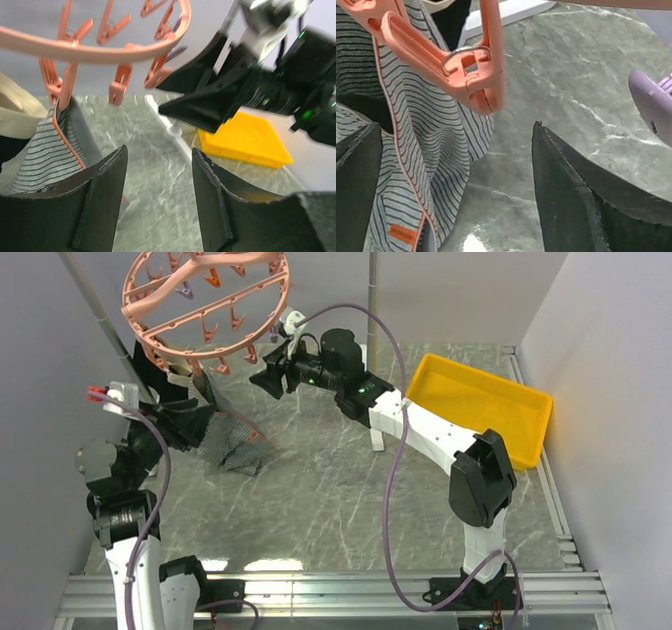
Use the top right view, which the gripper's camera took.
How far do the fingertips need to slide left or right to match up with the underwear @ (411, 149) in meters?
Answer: I'd say 0.036 metres left.
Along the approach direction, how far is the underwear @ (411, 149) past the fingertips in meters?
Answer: Around 0.065 metres to go.
